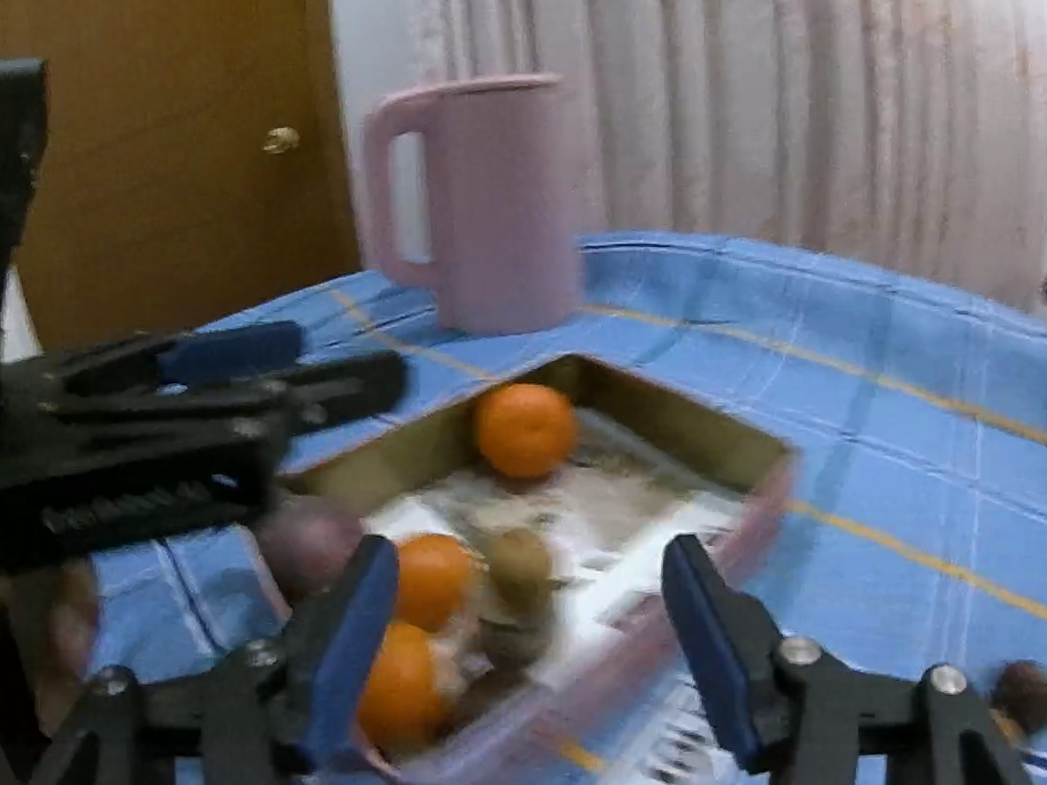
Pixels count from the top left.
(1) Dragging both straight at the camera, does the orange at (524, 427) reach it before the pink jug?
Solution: yes
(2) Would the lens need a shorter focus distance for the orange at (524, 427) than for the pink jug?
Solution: yes
